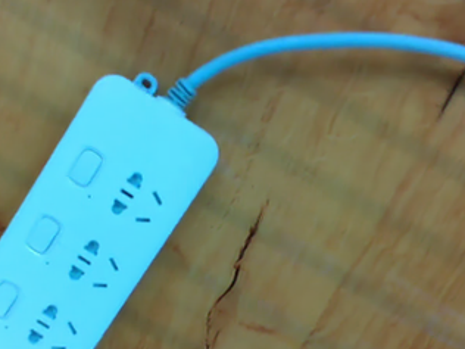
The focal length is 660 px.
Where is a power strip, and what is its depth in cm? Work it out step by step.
Position in the image: (133, 161)
Opposite edges: (9, 223), (127, 297)
Span in the image = √((127 − 9)² + (297 − 223)²) = 139 px
Physical span ≈ 7.3 cm
Depth = focal length × physical span ÷ span in the image = 660 × 7.3 ÷ 139 = 34.7 cm
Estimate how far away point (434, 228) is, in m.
0.372
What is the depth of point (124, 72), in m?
0.362
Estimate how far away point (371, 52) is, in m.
0.356
